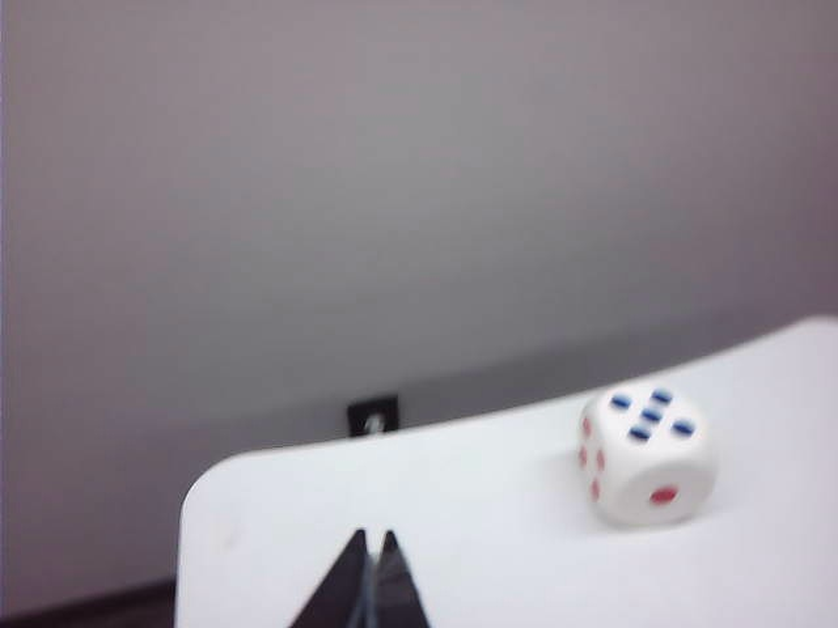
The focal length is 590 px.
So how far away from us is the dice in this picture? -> About 43.2 cm.
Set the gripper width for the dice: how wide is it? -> About 10.0 cm.
